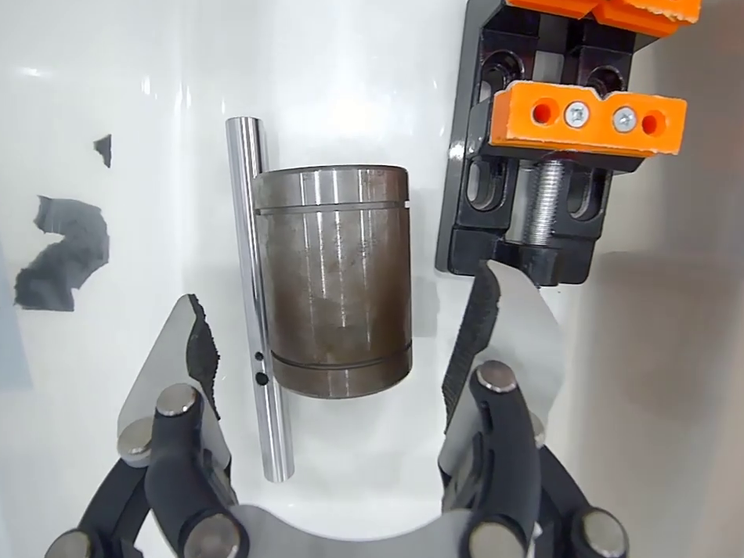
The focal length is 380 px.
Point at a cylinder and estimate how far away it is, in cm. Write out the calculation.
Pixel: (334, 227)
Endpoints: (329, 166), (341, 397)
Size in the image = sqrt((341 - 329)**2 + (397 - 166)**2) = 231 px
Actual size ~ 7.3 cm
Distance from the camera = focal length * actual size / size in the image = 380 * 7.3 / 231 = 12.0 cm
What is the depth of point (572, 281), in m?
0.148
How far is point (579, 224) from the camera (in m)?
0.138
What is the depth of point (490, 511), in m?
0.064
